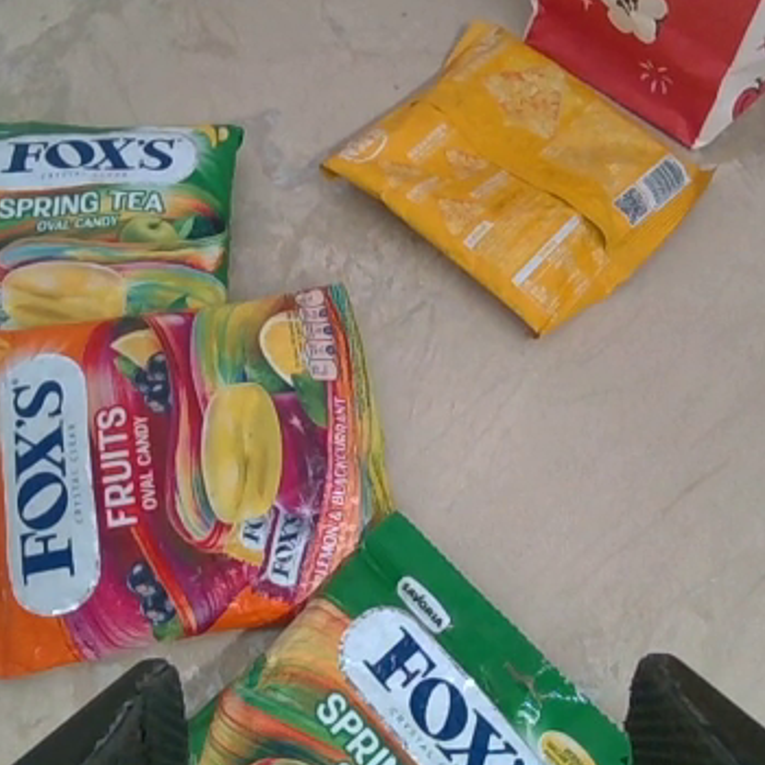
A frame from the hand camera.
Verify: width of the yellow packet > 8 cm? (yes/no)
yes

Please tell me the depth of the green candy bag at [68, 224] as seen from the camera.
The green candy bag at [68, 224] sits about 36.7 cm away.

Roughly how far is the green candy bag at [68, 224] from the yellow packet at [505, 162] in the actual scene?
I get 20.0 cm.

